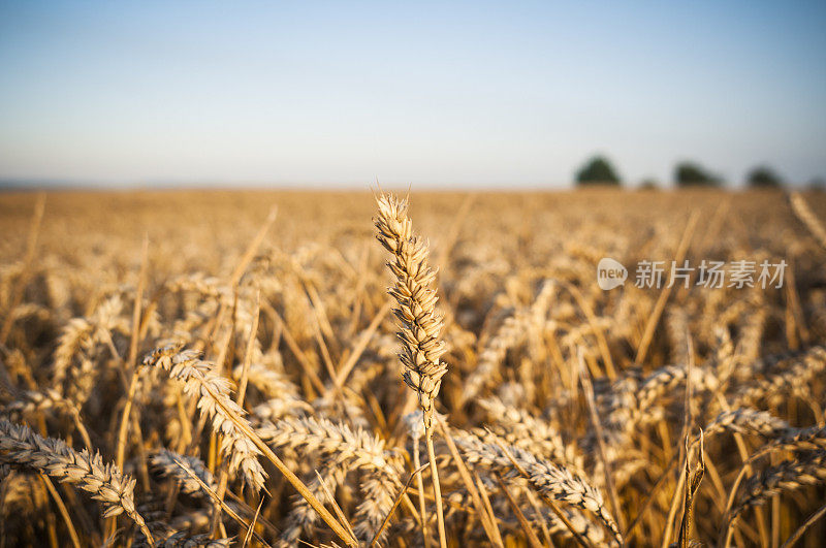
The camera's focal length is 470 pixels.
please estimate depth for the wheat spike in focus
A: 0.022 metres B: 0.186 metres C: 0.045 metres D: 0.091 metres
B

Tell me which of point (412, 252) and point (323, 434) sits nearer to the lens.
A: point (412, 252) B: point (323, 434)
A

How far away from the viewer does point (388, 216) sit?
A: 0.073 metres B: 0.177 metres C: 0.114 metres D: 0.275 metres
B

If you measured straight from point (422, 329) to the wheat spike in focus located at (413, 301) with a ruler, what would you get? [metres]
0.012 metres

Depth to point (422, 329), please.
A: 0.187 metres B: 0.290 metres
A

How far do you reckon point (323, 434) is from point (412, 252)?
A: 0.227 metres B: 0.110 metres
B

